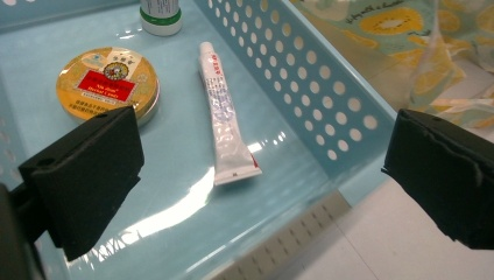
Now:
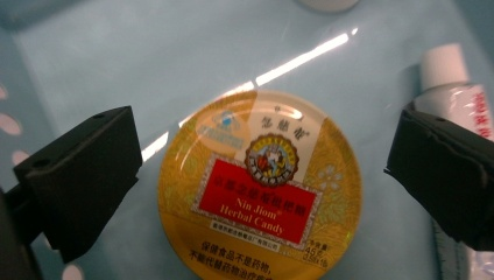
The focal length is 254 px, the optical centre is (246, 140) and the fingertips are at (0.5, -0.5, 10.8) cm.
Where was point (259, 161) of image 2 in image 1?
[110, 71]
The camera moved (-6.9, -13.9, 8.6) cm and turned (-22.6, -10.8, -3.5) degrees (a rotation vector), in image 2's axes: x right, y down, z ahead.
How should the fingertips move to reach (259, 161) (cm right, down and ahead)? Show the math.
Same point in image 1: (110, 71)
Lens distortion: small
With the camera's turn undone = (110, 71) rotated by (22.6, 10.8, 3.5) degrees = (154, -53)
Parallax in y = -53 - 161 = -214 px
Pixels from centre = -53 - 140 = -193 px
Depth = (focal length × move down - pixels from centre × move ahead) / parallax = (254 × (-13.9) - (-193) × 8.6) / (-214) = (-3530.6 - (-1659.8)) / (-214) = -1870.8 / (-214) = 8.7 cm
Right of the camera = (x - centre x) × depth / focal length = (259 - 246) × 8.7 / 254 = 0.4 cm
Down from the camera = (y - centre y) × depth / focal length = (161 - 140) × 8.7 / 254 = 0.7 cm
From the fingertips = (right, down, depth) - fingertips = (0.4, 0.7, 8.7) - (0.5, -0.5, 10.8) = (-0.1, 1.2, -2.1) cm
Is that point where the fingertips would close? yes
